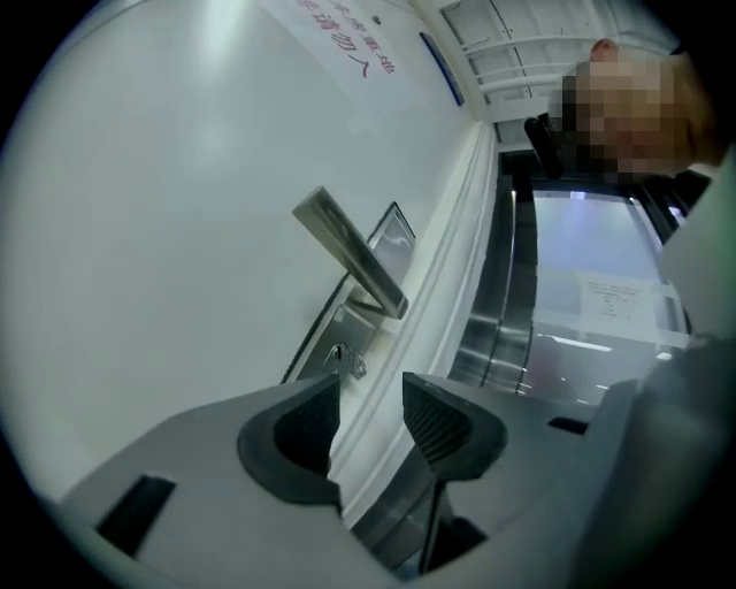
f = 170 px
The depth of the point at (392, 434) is 8 inches.
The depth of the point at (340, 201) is 7 inches.
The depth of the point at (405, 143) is 9 inches.
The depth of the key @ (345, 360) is 7 inches.
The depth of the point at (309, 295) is 6 inches.
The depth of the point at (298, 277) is 6 inches.
